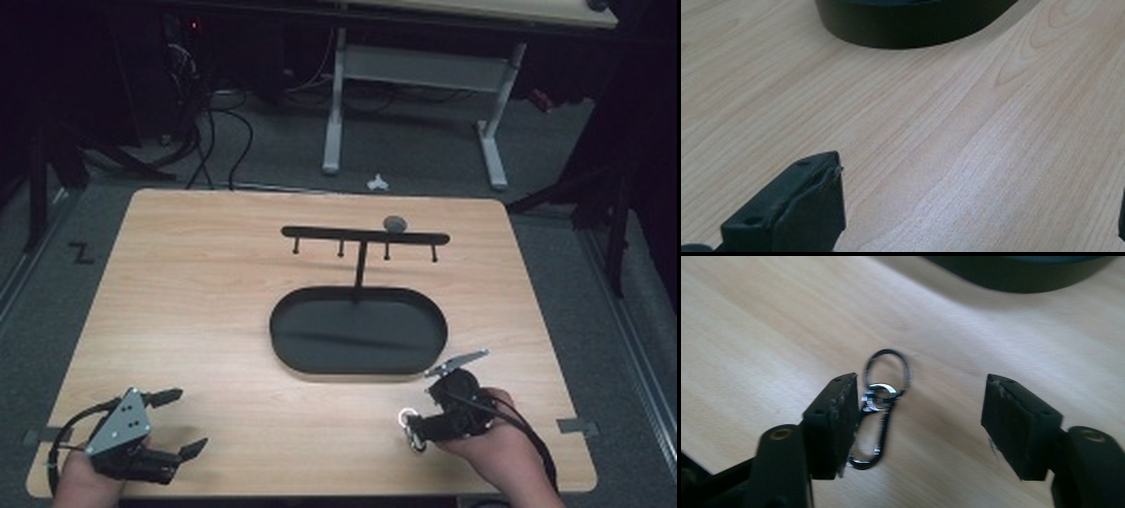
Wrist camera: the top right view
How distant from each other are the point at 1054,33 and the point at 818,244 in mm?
219

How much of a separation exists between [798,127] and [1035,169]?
12.7cm

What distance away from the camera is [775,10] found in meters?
0.317

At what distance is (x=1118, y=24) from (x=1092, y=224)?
0.168 meters

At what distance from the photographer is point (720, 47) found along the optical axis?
28.2cm

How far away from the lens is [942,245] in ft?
0.457

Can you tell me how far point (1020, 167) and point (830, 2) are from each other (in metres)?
0.168

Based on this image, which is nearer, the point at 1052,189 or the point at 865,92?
the point at 1052,189

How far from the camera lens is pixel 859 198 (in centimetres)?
16.4

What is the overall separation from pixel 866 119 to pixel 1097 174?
120mm

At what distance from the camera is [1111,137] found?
0.167 meters

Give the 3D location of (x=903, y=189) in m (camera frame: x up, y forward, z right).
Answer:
(-0.029, 0.163, 0.001)

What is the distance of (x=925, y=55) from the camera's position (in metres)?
0.240

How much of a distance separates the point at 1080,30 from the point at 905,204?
0.576ft

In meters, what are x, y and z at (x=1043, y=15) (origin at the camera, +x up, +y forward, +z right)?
(0.080, 0.258, 0.103)

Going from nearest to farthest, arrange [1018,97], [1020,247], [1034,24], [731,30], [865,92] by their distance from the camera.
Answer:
[1020,247] → [1018,97] → [865,92] → [1034,24] → [731,30]

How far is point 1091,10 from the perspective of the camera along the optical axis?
256mm

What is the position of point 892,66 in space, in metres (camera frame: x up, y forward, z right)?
(0.038, 0.236, -0.006)

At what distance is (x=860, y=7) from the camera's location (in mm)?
238

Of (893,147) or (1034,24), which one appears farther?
(1034,24)

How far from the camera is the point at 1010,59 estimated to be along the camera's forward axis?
8.86 inches

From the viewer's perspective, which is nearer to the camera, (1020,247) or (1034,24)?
(1020,247)

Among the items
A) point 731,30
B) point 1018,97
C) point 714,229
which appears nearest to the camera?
point 714,229
